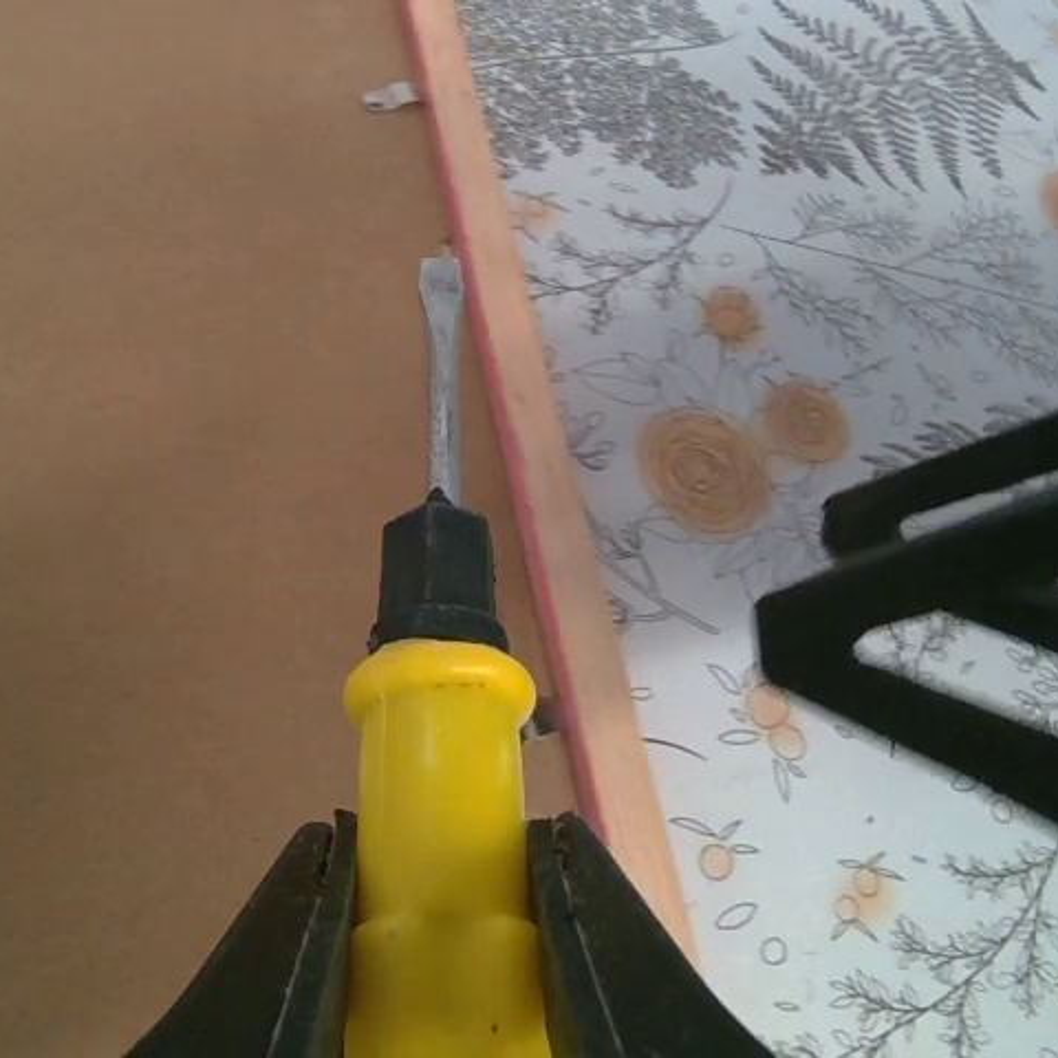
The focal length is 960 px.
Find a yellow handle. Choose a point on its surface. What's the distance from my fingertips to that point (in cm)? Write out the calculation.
Where the fingertips would meet: at (441, 871), depth ~ 9.5 cm
Yellow handle: at (441, 695), depth ~ 8.9 cm
Forward = object depth - fingertip depth = 8.9 - 9.5 = -0.6 cm
Right of the fingertips ~ 0.0 cm
Down from the fingertips ~ -1.9 cm
Straight-line distance = sqrt(forward**2 + right**2 + down**2) = sqrt((-0.6)**2 + 0.0**2 + (-1.9)**2) = 2.0 cm
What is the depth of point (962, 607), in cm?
12.6
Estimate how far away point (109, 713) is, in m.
0.189
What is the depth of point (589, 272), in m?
0.281
